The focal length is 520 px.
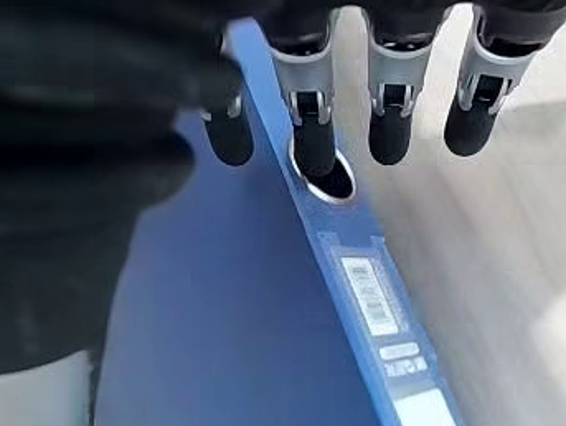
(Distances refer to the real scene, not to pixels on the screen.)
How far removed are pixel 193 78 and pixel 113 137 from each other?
0.012 m

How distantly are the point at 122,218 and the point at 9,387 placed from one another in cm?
2.3

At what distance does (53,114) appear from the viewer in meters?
0.049

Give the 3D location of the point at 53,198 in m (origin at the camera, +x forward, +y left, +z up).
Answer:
(0.050, 0.022, 0.001)

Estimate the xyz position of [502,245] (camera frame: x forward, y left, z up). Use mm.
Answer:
(218, -92, -14)

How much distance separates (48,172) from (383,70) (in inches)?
4.41

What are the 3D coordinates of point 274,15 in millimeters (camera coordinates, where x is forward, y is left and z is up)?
(109, 2, 39)

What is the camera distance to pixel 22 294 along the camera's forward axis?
0.053 m

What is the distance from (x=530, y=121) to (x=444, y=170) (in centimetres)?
3.9

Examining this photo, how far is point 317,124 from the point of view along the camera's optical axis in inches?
5.92

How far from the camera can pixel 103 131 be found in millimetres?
53

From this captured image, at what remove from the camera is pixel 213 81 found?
0.064 metres

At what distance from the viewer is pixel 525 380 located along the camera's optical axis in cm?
21.0

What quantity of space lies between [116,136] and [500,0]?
7.1 centimetres

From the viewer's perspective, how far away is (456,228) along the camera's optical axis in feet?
0.764

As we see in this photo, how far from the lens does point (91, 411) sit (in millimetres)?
75

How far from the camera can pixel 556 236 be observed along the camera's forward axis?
8.01 inches

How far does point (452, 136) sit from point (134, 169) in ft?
0.417
